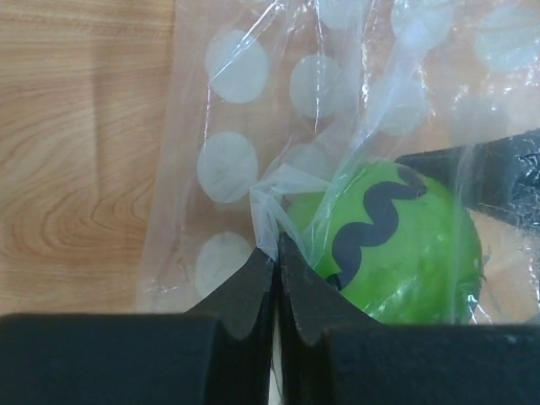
| pixel 364,171 camera range | 15.7 cm |
| estimated depth of pixel 157,291 | 16.2 cm |
| pixel 229,280 / pixel 364,171 distance | 7.9 cm |
| depth to pixel 304,271 | 10.8 cm |
| less depth (pixel 28,294 vs pixel 254,19) | pixel 28,294 |
| pixel 229,280 depth | 10.1 cm |
| pixel 157,291–pixel 304,271 distance | 7.8 cm |
